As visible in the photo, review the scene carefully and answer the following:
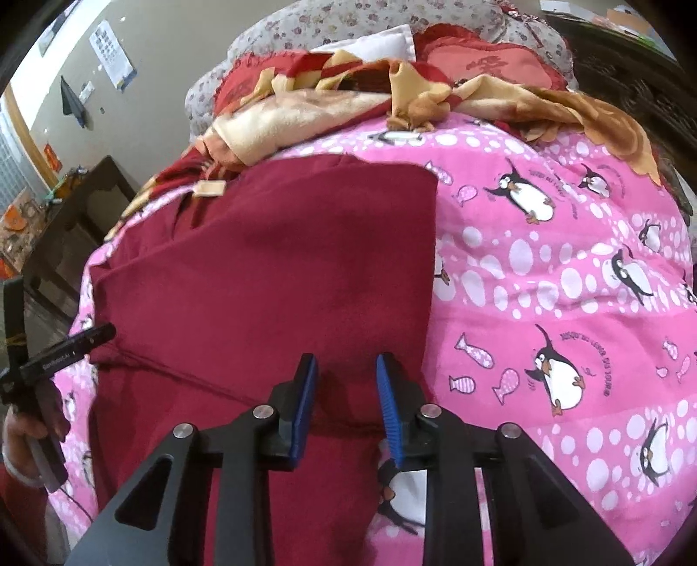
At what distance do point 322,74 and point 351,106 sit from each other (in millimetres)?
183

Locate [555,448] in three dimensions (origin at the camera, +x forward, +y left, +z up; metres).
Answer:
(0.105, -0.124, -0.094)

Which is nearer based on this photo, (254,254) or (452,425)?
(452,425)

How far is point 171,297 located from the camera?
0.661 ft

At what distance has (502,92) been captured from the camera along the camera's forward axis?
234mm

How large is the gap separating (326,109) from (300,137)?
1.74 inches

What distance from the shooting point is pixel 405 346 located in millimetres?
123

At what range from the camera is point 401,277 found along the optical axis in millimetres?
132

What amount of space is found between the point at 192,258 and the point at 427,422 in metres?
0.213

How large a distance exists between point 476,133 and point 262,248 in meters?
0.211

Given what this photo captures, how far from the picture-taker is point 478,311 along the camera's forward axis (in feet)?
0.478

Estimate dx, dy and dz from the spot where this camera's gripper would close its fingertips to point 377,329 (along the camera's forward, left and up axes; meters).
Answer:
(-0.003, -0.012, 0.019)

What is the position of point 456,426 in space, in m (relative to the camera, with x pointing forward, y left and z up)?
(0.066, -0.031, -0.039)

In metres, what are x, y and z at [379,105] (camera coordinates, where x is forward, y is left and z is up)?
(0.249, -0.034, 0.211)

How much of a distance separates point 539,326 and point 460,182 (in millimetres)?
116

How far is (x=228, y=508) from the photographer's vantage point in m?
0.038

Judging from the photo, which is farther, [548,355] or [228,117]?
[228,117]

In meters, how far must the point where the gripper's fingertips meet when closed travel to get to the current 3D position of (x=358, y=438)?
0.038

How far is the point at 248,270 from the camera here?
0.554 feet

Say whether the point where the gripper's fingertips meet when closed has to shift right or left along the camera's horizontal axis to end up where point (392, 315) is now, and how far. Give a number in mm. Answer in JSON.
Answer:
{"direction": "right", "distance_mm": 20}

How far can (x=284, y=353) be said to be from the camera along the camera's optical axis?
0.461 ft

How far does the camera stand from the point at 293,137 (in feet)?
0.816

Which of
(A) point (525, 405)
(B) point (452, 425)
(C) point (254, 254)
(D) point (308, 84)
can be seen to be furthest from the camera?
(D) point (308, 84)

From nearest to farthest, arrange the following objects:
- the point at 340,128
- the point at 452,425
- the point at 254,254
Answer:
the point at 452,425, the point at 254,254, the point at 340,128

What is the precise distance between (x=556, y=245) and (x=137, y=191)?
2087mm

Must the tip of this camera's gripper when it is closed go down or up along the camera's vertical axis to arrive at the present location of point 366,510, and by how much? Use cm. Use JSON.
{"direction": "down", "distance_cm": 7.7}

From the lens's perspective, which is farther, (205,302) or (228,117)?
(228,117)
